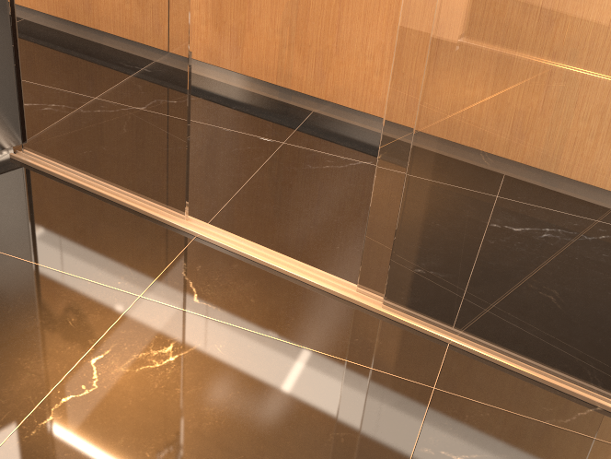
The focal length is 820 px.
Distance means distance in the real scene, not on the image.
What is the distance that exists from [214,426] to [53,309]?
0.72 meters

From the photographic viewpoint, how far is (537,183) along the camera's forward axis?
228cm

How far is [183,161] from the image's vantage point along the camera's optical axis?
2977 millimetres

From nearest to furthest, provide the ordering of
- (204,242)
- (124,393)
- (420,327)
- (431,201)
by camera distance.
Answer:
(124,393) → (431,201) → (420,327) → (204,242)

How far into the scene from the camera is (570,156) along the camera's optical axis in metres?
2.20

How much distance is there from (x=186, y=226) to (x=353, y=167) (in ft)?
3.04

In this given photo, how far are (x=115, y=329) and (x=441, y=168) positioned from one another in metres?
1.12

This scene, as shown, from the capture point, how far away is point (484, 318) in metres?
2.56

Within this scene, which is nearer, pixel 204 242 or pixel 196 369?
pixel 196 369

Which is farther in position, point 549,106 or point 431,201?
point 431,201

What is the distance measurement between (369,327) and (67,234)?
3.81ft

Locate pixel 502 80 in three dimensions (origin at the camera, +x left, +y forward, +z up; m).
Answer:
(-0.53, 2.21, 0.40)

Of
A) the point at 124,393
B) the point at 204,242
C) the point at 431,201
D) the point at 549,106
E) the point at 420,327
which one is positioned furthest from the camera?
the point at 204,242

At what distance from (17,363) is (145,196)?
0.97m

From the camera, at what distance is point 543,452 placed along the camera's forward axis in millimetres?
2285

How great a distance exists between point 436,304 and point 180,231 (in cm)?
102

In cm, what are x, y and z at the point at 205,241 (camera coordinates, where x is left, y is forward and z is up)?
(37, 302, -5)

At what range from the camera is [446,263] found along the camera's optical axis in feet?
8.34

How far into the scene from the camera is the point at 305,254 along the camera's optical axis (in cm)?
301

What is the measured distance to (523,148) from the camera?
226cm

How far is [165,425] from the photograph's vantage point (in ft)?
7.31

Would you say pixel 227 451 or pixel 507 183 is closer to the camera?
pixel 227 451

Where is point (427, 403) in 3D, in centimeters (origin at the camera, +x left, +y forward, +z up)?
(-36, 241, -51)
